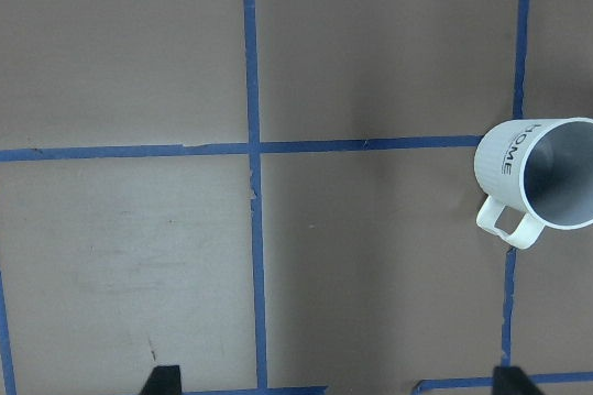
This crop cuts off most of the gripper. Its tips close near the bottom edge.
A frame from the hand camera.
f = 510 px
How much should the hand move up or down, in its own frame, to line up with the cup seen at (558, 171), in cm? Up: 4.8 cm.
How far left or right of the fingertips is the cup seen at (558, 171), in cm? Right: 22.3 cm.
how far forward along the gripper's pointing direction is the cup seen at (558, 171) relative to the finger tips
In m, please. 0.298 m.
